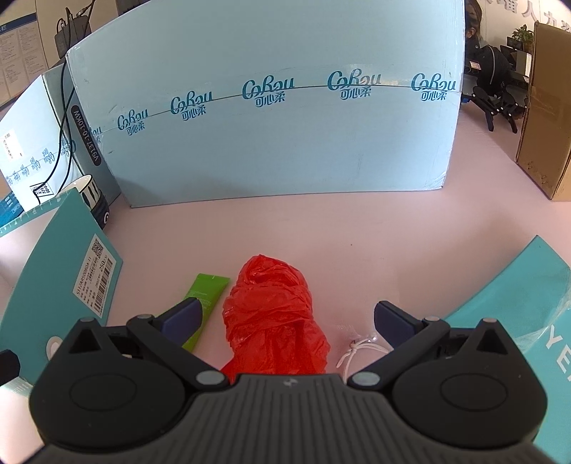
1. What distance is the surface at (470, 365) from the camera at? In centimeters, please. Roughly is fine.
5cm
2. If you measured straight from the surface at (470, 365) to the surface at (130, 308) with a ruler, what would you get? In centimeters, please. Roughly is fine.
28cm
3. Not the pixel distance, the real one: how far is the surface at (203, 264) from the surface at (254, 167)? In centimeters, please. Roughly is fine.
12cm
